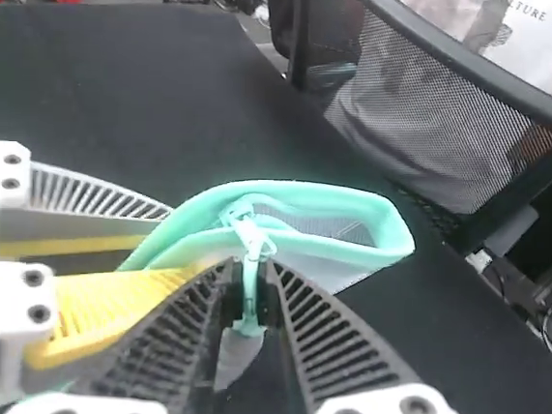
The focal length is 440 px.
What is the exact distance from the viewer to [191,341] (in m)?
0.096

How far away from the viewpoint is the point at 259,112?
542 mm

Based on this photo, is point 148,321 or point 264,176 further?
point 264,176

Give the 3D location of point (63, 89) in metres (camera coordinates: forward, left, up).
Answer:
(0.467, 0.224, 0.124)

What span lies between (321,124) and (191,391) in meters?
0.508

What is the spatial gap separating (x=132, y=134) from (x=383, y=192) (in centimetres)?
28.9

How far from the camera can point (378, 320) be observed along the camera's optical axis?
1.334ft

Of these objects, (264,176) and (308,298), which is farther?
(264,176)

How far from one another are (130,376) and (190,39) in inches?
22.82

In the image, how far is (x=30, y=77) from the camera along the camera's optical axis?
0.463m

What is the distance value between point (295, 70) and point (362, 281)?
0.391m

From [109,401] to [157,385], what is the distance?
0.037ft

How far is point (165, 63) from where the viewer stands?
0.546m

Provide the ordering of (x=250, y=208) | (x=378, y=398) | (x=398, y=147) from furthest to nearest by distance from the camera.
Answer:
(x=398, y=147), (x=250, y=208), (x=378, y=398)

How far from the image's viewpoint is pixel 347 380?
0.086 metres

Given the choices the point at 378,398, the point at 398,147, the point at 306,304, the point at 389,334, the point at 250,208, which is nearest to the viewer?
the point at 378,398

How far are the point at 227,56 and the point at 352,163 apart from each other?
0.229m

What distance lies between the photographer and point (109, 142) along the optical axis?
44.1cm

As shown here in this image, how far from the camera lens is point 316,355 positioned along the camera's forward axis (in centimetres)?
9.2

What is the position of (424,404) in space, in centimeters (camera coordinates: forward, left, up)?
(7.8, -2.6, -3.5)

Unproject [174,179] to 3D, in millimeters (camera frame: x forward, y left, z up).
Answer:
(437, 101, 27)

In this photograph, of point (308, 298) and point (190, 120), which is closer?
point (308, 298)

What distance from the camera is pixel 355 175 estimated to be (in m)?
0.523
